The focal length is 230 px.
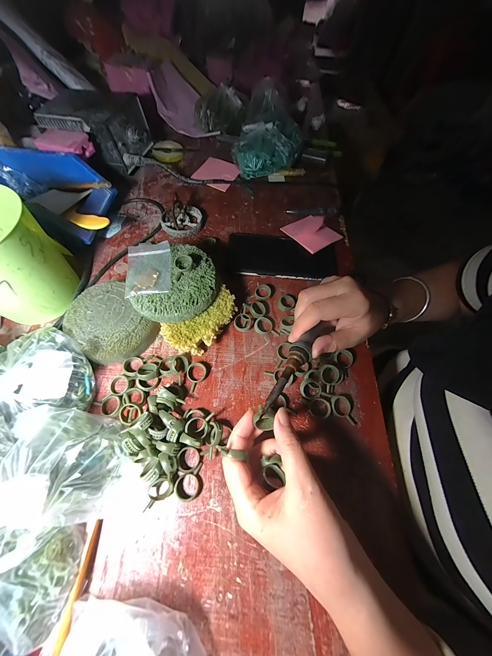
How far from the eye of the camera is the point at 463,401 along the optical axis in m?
0.195

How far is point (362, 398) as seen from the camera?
0.278 m

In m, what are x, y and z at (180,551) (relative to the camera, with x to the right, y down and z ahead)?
(-0.060, 0.203, 0.210)

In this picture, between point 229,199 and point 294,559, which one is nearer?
point 294,559

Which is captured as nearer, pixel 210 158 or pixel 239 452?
pixel 239 452

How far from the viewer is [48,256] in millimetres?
262

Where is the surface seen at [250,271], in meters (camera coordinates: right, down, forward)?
(0.007, -0.085, 0.347)

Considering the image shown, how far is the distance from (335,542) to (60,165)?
54.7 cm

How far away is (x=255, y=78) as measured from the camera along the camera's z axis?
1.933 ft

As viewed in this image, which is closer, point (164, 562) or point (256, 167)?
point (164, 562)

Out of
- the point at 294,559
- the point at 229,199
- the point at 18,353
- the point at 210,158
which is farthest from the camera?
the point at 210,158

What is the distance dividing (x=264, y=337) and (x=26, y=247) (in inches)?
10.75

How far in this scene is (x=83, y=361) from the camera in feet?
0.837

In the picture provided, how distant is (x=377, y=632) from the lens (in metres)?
0.141

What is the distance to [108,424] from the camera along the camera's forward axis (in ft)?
0.812

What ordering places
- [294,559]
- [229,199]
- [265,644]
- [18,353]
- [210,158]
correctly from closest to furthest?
[294,559] < [265,644] < [18,353] < [229,199] < [210,158]

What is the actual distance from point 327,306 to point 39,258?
1.016ft

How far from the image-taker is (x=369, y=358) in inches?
11.84

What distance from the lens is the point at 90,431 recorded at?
23.2 cm

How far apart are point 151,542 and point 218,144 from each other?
671mm

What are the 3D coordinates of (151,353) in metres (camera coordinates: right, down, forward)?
(-0.119, 0.032, 0.292)

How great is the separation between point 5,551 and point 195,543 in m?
0.142

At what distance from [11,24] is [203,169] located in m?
0.398
